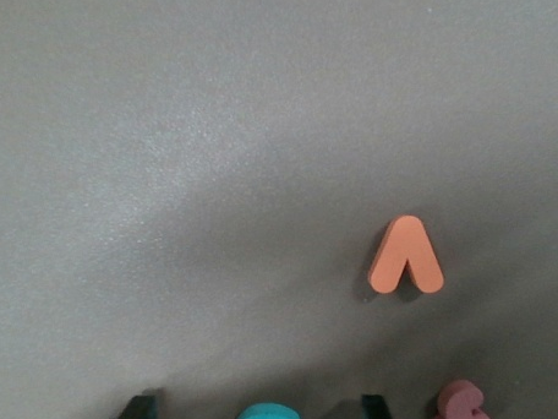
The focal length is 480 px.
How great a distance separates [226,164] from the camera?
0.15m

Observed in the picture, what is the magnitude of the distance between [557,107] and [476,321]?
74 mm

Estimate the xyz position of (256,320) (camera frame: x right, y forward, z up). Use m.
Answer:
(-0.007, 0.152, -0.036)

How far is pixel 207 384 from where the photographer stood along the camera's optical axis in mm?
152

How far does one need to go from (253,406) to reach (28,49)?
13.4 cm

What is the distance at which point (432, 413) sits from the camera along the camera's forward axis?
15.2 centimetres

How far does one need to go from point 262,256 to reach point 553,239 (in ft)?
0.31

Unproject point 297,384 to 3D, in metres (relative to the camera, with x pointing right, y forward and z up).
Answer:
(0.006, 0.152, -0.057)

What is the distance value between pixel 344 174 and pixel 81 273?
9.0 centimetres

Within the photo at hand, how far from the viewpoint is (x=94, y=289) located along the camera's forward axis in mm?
152

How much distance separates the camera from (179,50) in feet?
0.50

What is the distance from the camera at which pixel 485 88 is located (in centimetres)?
15.3

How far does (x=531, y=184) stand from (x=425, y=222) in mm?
37

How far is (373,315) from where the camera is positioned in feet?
0.50

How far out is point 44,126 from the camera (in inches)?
5.99

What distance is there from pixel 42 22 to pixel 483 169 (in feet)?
0.48

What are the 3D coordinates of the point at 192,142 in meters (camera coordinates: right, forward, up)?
(-0.027, 0.152, 0.021)

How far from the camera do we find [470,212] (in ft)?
0.50
